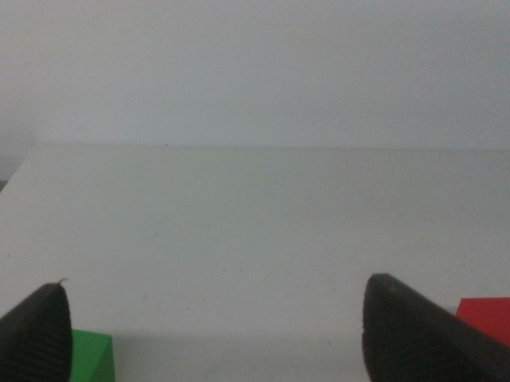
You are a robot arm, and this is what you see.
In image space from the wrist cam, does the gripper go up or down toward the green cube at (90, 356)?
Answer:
down
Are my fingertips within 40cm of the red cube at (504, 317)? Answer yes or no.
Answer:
yes
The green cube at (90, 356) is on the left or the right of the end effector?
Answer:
left
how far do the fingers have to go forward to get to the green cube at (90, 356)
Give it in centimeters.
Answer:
11.5cm
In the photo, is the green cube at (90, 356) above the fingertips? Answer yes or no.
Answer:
no
